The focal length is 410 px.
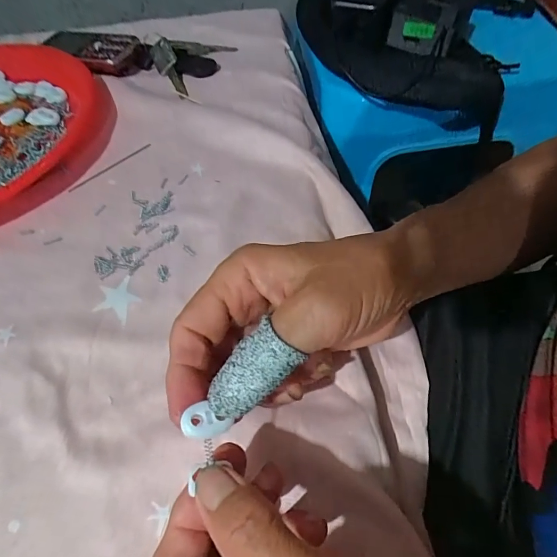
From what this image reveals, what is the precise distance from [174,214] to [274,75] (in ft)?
0.625

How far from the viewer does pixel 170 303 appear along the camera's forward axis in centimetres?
27.1

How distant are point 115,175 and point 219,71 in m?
0.160

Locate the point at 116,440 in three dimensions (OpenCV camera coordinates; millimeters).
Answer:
(-90, 90, 225)

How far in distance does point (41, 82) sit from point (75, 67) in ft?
0.133

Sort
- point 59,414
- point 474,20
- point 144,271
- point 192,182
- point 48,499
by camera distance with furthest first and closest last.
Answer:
point 474,20 → point 192,182 → point 144,271 → point 59,414 → point 48,499

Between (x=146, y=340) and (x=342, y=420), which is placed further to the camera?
(x=146, y=340)

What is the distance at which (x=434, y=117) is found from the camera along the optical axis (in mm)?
421

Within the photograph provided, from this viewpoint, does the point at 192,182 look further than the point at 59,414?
Yes

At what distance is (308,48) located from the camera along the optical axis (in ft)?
1.459

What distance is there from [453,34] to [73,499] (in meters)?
0.495

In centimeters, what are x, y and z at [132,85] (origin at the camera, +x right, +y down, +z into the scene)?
(-14.5, -19.1, 40.2)

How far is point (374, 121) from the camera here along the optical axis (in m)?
0.428

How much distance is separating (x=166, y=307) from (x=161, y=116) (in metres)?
0.202

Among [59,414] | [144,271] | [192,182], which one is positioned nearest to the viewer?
[59,414]

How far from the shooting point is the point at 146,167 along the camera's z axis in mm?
343

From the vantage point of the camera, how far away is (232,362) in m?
0.169

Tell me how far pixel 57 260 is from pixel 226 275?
17.4 centimetres

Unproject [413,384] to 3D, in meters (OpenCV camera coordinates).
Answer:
(0.086, 0.067, 0.258)

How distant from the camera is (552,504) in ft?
0.645

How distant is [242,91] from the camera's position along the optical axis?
0.393 meters

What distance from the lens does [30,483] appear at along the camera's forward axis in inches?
8.46

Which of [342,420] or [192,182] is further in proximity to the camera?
[192,182]
